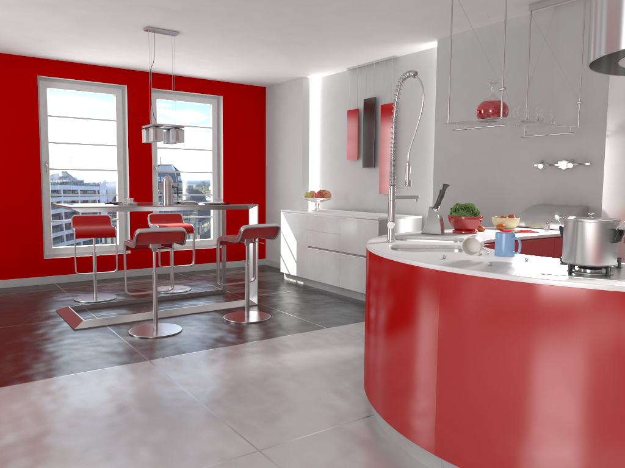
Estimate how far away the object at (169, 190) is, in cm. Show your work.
Opposite edges: (167, 174), (168, 205)
Physical size: about 29.6 cm
Apparent size = sqrt((168 - 167)^2 + (205 - 174)^2) = 31 px
Focal length: about 540 px
Distance = focal length * physical size / apparent size = 540 * 29.6 / 31 = 515.6 cm
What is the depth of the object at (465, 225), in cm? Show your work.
Opposite edges: (447, 217), (482, 218)
Physical size: about 23.4 cm
Apparent size = sqrt((482 - 447)^2 + (218 - 217)^2) = 35 px
Distance = focal length * physical size / apparent size = 540 * 23.4 / 35 = 361.0 cm
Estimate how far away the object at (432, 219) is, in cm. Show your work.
Opposite edges: (432, 206), (432, 234)
Physical size: about 18.1 cm
Apparent size = 234 - 206 = 28 px
Distance = focal length * physical size / apparent size = 540 * 18.1 / 28 = 349.1 cm
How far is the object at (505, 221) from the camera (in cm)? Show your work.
Opposite edges: (492, 220), (519, 221)
Physical size: about 20.7 cm
Apparent size = sqrt((519 - 492)^2 + (221 - 220)^2) = 27 px
Distance = focal length * physical size / apparent size = 540 * 20.7 / 27 = 414.0 cm
